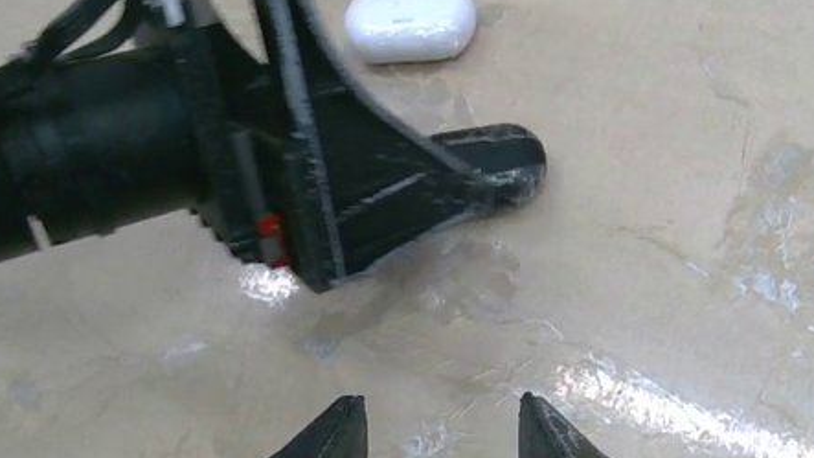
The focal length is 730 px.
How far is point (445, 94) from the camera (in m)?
0.36
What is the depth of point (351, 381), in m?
0.34
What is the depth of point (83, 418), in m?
0.36
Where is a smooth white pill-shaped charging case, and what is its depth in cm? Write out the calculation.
Pixel: (418, 21)
Edge pixels: (346, 29), (474, 16)
Size in the image = sqrt((474 - 346)^2 + (29 - 16)^2) = 129 px
Actual size: about 6.4 cm
Depth = focal length * actual size / size in the image = 730 * 6.4 / 129 = 36.2 cm
